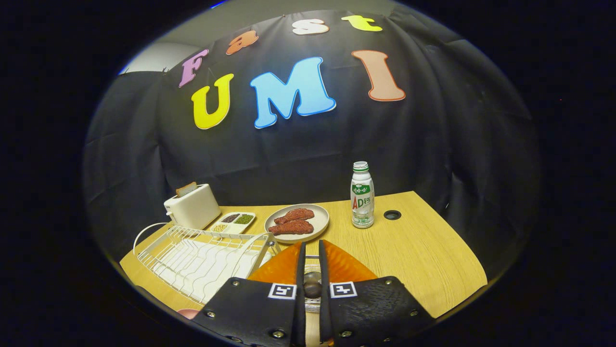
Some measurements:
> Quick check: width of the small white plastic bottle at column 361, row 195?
About 2 inches, judging by the image.
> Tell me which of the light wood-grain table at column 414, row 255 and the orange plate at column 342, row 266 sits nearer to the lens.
I'd say the orange plate.
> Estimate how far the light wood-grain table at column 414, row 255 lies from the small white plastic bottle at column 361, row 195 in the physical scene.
Roughly 8 inches.
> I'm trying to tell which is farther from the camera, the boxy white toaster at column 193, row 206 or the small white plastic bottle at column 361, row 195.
The boxy white toaster lies farther out.
